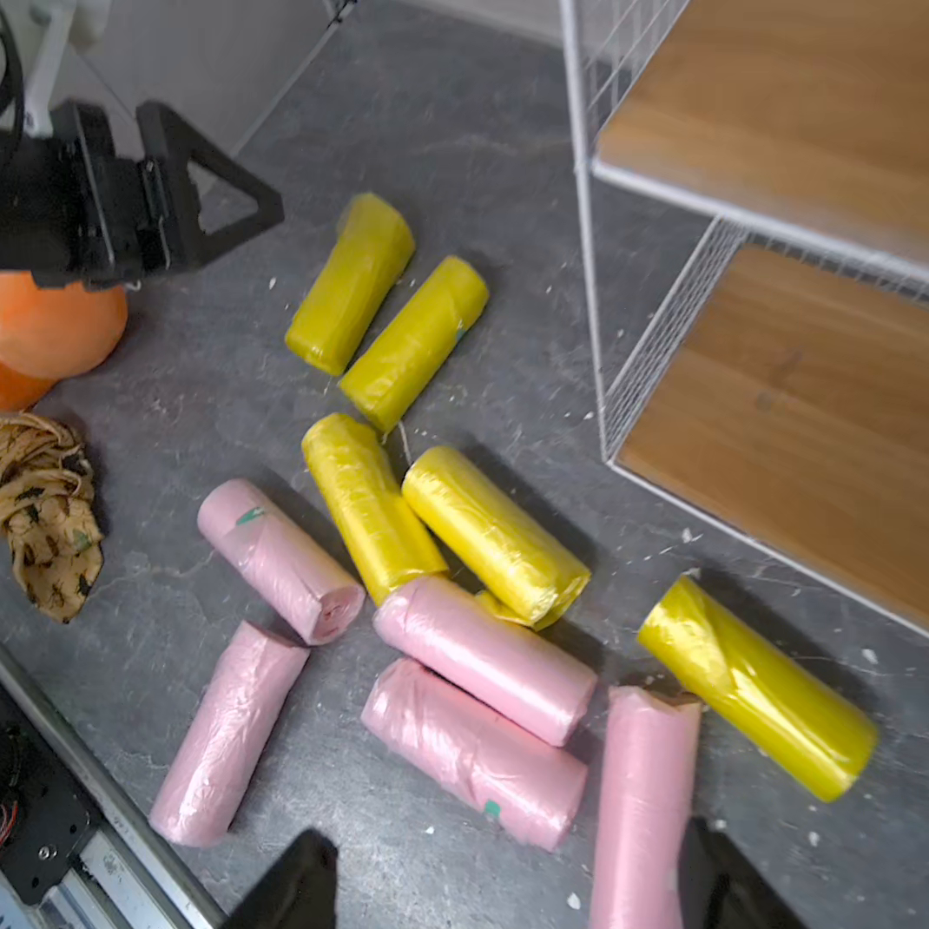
If the gripper visits the pink roll at (643, 828) and then comes home, is the homeward part of the trip rightward as seen from the wrist camera?
No
Which half, top or bottom, does the pink roll at (643, 828) occupy after the frame is given a three-quarter turn anticlockwise?
Bottom
